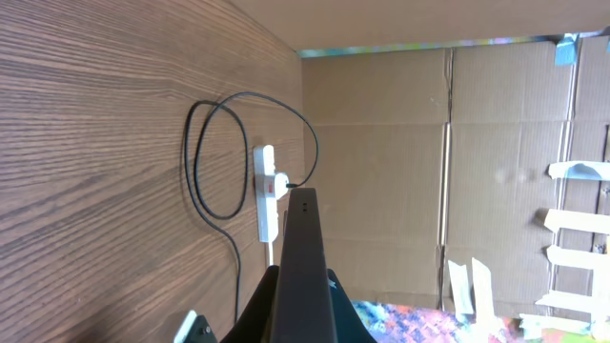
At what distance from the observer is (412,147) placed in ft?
3.052

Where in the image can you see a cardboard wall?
[382,143]

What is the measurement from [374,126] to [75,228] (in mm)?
816

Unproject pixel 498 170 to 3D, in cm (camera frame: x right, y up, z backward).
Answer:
(55.4, 0.6, -88.3)

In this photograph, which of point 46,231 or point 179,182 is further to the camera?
point 179,182

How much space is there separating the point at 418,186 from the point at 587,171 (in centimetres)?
43.5

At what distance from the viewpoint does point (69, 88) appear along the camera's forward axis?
26.2cm

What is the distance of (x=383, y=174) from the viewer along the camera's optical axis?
3.164ft

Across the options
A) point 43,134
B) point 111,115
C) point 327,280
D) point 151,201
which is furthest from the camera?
point 151,201

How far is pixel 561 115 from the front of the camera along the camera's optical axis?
2.696 feet

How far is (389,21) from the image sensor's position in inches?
26.01

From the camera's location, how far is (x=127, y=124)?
0.322m

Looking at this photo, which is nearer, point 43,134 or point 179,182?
point 43,134

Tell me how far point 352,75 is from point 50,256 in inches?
33.67

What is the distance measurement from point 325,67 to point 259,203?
0.522 meters

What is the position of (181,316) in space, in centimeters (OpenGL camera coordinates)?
(-16.6, -19.3, -41.0)

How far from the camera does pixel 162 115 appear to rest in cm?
37.3

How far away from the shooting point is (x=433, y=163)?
36.36 inches
